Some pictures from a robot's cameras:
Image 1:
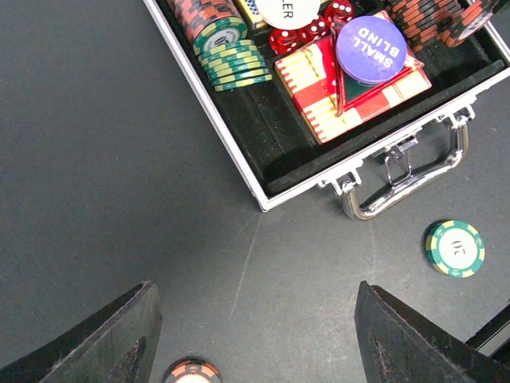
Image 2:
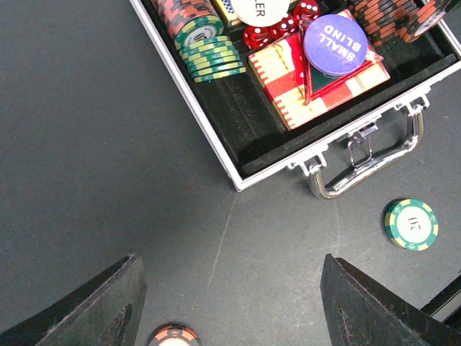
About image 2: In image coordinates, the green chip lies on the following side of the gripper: right.
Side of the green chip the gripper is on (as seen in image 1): left
